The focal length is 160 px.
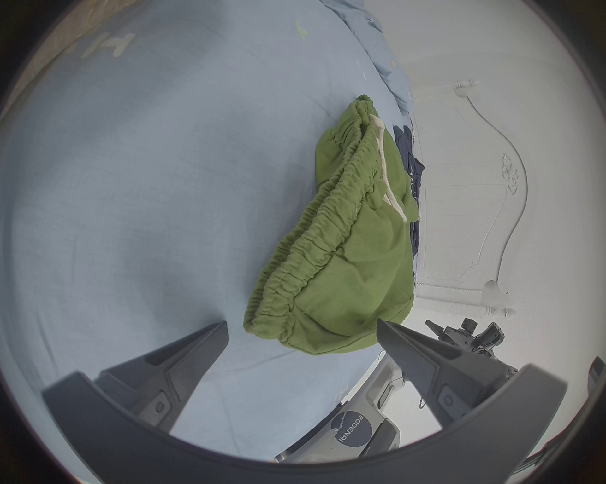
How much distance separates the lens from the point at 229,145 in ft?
0.275

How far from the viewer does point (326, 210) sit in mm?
93

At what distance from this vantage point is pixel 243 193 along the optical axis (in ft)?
0.308

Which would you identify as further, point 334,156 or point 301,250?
point 334,156

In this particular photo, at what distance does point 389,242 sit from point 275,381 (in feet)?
0.493

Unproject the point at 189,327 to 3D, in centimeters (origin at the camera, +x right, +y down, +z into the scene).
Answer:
(-6.1, 4.6, 7.2)

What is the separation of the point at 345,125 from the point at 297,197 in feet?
0.299

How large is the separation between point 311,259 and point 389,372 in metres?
0.530

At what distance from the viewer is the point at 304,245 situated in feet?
0.296

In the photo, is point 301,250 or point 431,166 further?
point 431,166

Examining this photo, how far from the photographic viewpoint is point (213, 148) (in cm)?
7.7

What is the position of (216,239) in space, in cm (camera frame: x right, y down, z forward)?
(-4.7, -0.2, 8.3)

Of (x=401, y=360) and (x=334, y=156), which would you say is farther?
(x=334, y=156)

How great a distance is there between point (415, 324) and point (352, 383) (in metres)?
0.745

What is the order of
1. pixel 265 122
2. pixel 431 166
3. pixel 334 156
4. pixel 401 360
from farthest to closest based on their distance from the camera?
pixel 431 166 > pixel 334 156 > pixel 265 122 > pixel 401 360

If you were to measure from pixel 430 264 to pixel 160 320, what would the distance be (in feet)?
3.301

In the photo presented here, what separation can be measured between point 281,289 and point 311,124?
14.6 cm

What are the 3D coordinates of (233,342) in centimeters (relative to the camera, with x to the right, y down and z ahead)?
(-4.4, 6.4, 9.0)

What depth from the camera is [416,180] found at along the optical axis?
61.4 cm

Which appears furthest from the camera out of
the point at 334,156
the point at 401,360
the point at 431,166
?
the point at 431,166

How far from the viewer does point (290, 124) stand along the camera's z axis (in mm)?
116

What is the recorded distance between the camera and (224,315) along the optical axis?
0.087 meters

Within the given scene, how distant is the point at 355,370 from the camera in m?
0.248
